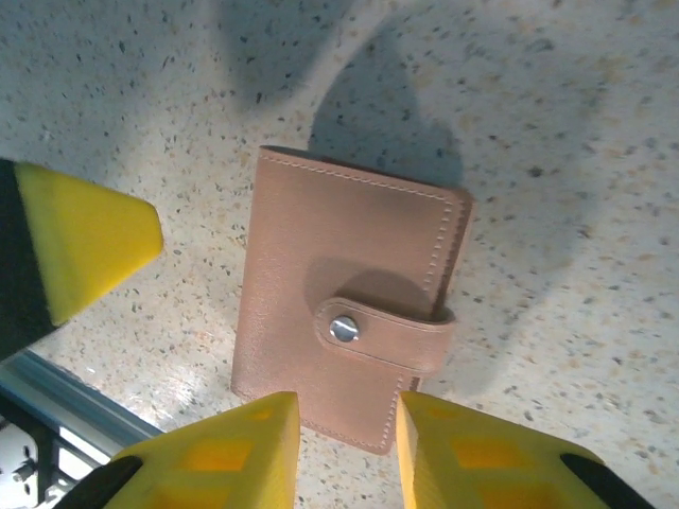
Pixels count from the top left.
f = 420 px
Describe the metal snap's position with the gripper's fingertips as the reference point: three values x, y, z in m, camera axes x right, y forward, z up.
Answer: (-0.001, 0.048, 0.010)
